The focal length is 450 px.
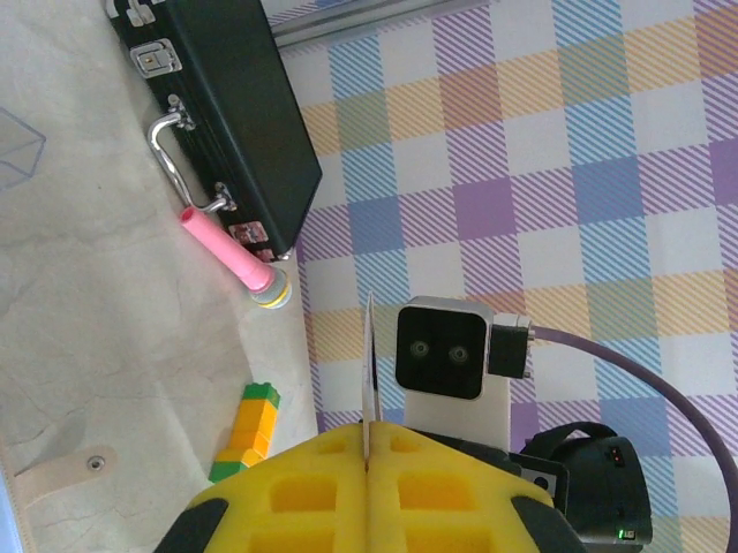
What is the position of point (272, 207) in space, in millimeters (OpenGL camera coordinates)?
(-102, 79, -514)

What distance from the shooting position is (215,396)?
47.5 cm

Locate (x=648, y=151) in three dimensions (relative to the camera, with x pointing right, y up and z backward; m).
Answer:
(0.411, 0.182, -0.643)

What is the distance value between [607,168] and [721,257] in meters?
0.197

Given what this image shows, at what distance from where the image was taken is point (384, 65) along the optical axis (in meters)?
0.743

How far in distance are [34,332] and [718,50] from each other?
2.783ft

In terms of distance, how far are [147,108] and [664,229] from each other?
0.680 metres

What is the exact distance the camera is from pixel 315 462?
2.88 inches

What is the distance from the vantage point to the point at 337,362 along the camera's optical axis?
785mm

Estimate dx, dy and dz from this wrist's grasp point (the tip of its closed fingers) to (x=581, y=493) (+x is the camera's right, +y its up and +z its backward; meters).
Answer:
(0.116, -0.080, -0.147)

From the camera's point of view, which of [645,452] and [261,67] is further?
[645,452]

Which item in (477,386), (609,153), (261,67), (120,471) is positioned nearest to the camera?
(477,386)

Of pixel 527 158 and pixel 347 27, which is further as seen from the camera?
pixel 347 27

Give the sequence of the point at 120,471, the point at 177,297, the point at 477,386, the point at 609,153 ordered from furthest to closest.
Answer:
the point at 609,153
the point at 177,297
the point at 120,471
the point at 477,386

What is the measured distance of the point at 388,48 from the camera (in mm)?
740

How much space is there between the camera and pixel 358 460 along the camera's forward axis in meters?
0.074

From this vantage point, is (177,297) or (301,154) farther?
(301,154)

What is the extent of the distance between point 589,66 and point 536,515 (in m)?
0.758

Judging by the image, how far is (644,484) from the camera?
9.27 inches

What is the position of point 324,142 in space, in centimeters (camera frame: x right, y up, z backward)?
(-6.5, 23.2, -77.3)

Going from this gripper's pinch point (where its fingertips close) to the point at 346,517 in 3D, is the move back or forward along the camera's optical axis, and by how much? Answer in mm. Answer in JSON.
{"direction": "back", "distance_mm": 33}

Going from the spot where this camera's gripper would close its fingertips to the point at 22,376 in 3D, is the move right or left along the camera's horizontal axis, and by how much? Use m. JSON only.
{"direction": "left", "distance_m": 0.218}

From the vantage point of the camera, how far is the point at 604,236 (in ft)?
2.181

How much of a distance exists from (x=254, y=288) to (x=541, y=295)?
17.05 inches

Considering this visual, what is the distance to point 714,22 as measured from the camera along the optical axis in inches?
24.19

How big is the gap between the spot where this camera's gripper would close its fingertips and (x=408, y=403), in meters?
0.124

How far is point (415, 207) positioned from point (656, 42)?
0.410 meters
